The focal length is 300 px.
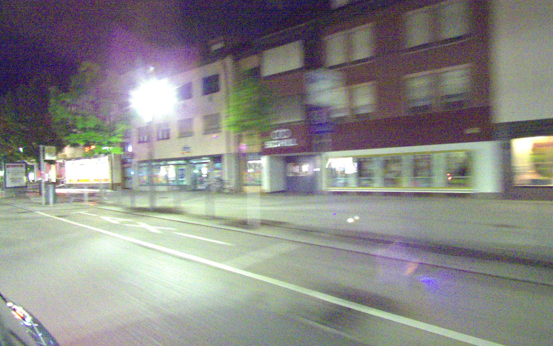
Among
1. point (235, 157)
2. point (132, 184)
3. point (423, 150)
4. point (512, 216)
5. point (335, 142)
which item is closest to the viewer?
point (512, 216)

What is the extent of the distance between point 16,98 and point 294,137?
22.1 m

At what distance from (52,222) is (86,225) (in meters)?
1.90

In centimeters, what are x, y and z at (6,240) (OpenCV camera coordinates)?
(-663, 160, 734)

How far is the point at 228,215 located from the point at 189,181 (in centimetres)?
1526

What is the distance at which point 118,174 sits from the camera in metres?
29.6

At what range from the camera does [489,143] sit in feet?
41.8

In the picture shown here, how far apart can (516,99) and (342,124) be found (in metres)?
7.25

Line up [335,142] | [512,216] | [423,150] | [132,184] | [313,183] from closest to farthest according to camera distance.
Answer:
[512,216], [423,150], [335,142], [313,183], [132,184]

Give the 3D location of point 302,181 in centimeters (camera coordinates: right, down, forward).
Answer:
(171, 56, 1988)

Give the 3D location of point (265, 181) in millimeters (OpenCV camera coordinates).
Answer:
(-692, 519, 19154)

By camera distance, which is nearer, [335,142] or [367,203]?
[367,203]

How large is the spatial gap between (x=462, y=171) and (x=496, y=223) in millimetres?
5458

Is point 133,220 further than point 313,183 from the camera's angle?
No

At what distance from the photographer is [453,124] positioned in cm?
1336

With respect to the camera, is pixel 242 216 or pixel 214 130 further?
pixel 214 130

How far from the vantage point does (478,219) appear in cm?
891

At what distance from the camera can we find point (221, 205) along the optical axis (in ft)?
47.5

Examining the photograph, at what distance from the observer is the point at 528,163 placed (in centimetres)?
1261

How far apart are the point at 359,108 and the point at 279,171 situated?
267 inches

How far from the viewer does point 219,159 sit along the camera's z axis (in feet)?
75.0

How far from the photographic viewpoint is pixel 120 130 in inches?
612

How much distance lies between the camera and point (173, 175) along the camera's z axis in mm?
24304
